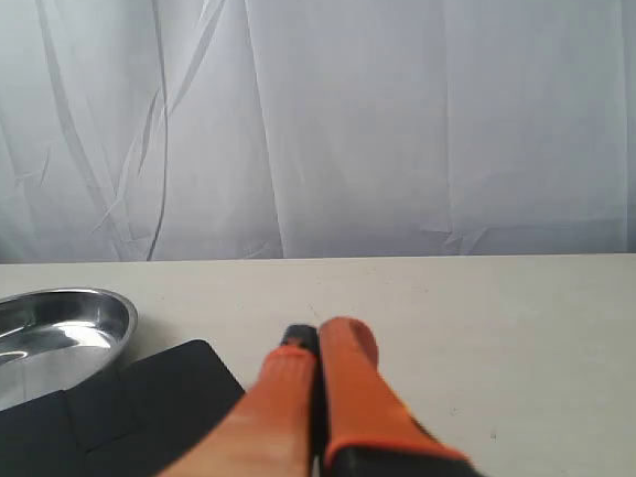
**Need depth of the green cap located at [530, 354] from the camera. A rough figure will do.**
no green cap visible

